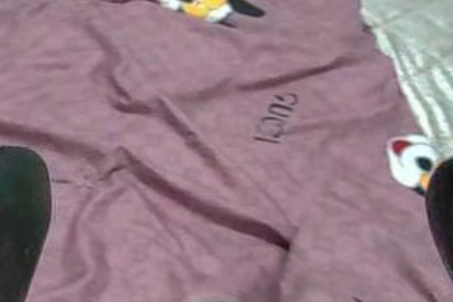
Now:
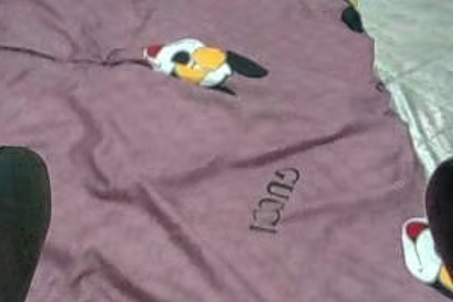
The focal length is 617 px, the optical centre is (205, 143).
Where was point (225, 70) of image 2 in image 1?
[226, 9]
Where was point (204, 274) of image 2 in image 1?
[218, 173]
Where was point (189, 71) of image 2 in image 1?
[194, 9]
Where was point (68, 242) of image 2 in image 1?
[98, 143]
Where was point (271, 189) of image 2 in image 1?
[272, 109]
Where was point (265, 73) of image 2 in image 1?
[262, 13]
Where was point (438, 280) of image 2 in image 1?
[419, 186]
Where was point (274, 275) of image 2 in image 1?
[278, 177]
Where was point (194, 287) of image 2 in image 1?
[209, 183]
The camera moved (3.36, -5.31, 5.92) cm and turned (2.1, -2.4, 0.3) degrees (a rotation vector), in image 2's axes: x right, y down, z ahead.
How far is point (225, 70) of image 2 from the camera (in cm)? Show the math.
In image 1: (226, 9)
Lens distortion: small
Without the rotation = (226, 9) rotated by (-2.1, 2.4, -0.3) degrees = (251, 32)
Shift in y = 32 - 70 = -38 px
Pixels from centre = 32 - 143 = -111 px
Depth = (focal length · move down - pixels from centre · move ahead) / shift = (617 · (-5.31) - (-111) · 5.92) / (-38) = (-3276.27 - (-657.12)) / (-38) = -2619.15 / (-38) = 68.9 cm
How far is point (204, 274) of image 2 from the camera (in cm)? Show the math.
In image 1: (218, 173)
Lens distortion: small
Without the rotation = (218, 173) rotated by (-2.1, 2.4, -0.3) degrees = (244, 196)
Shift in y = 196 - 274 = -78 px
Pixels from centre = 196 - 143 = 53 px
Depth = (focal length · move down - pixels from centre · move ahead) / shift = (617 · (-5.31) - 53 · 5.92) / (-78) = (-3276.27 - 313.76) / (-78) = -3590.03 / (-78) = 46.0 cm
